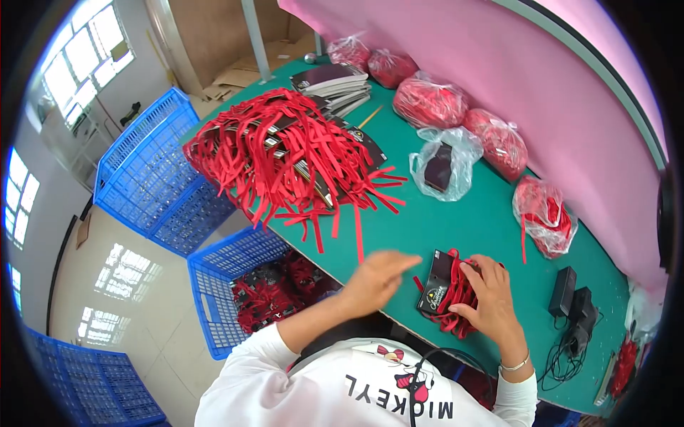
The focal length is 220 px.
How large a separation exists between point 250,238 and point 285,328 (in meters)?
0.74

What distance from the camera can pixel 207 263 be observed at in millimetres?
1022

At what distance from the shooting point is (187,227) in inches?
52.90

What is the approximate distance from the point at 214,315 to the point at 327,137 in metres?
1.03

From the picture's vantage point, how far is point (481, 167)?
1.862ft

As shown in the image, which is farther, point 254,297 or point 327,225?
point 254,297

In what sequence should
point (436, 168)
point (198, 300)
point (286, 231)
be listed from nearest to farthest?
1. point (286, 231)
2. point (436, 168)
3. point (198, 300)

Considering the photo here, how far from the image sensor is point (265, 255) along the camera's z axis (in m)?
1.24

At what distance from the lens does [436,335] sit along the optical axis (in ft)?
1.21

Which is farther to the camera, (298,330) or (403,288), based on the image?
(403,288)

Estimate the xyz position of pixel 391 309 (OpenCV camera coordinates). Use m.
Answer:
(0.080, 0.183, 0.396)

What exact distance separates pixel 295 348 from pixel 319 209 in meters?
0.29

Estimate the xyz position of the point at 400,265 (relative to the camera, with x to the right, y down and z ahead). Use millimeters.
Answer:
(81, 80, 340)

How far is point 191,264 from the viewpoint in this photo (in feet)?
2.89

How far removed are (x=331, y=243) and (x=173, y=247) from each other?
167.2 cm

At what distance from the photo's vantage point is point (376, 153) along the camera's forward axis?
0.56 metres

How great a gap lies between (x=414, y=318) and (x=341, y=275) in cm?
17.1

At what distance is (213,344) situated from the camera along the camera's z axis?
0.72 m

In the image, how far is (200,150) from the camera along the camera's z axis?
1.859 ft

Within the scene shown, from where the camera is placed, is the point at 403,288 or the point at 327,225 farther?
the point at 327,225

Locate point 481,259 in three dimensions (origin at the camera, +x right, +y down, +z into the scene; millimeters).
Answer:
(249, 84, 356)

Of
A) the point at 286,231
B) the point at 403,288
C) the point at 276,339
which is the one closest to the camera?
the point at 276,339

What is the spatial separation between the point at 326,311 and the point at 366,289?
0.258 feet
